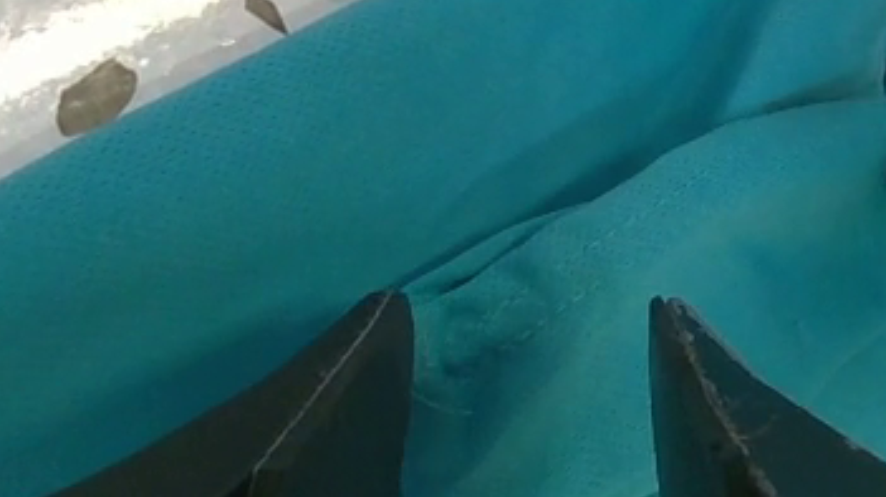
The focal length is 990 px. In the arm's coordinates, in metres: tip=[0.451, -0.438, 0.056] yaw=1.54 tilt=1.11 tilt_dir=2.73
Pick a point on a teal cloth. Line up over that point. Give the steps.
Teal cloth: pixel (624, 104)
Where the gripper would land: (462, 311)
Gap right in the image ≈ 0.048 m
Gap up in the image ≈ 0.042 m
Image right, in the arm's axes = (cos(yaw), sin(yaw)) = (cos(1.54), sin(1.54)) = (0.031, 1.000)
Image up, in the arm's axes = (-sin(yaw), cos(yaw)) = (-1.000, 0.031)
Move = gap right × image right + gap up × image up = 0.048 × (0.031, 1.000) + 0.042 × (-1.000, 0.031) = (-0.041, 0.049) m
Goal = tip + move = (0.451, -0.438) + (-0.041, 0.049) = (0.410, -0.389) m
Distance to move = √((-0.041)² + 0.049²) = 0.064 m
Already lined up (within 0.02 m)? 0.064 ≥ 0.02, so no
